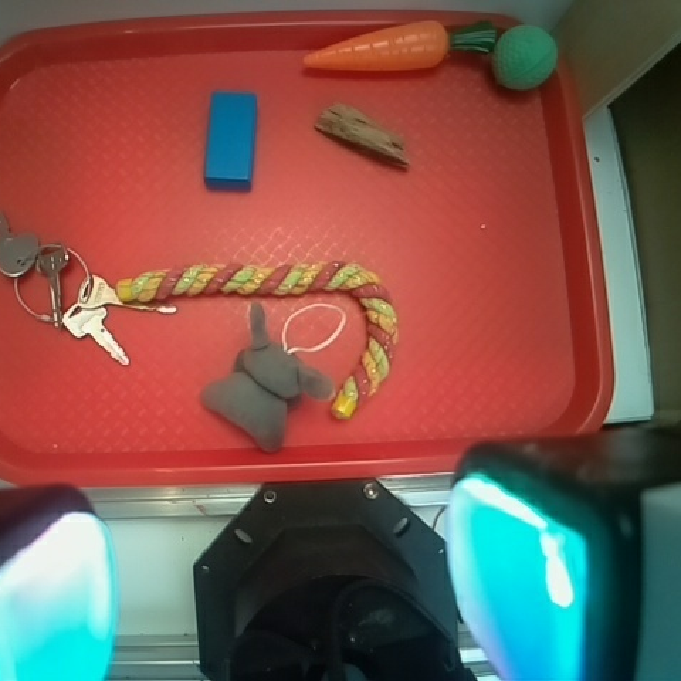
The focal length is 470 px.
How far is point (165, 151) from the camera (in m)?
0.30
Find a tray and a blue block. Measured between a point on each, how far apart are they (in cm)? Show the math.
Tray: pixel (10, 412), depth ≈ 28.2 cm
Blue block: pixel (230, 139), depth ≈ 28.9 cm
Gap in the image plane ≈ 21.7 cm
Depth gap = 28.9 − 28.2 = 0.7 cm
Straight-line distance = √(gap in the image plane² + depth gap²) = √(21.7² + 0.7²) = 21.7 cm
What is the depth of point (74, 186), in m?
0.30
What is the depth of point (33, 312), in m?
0.29
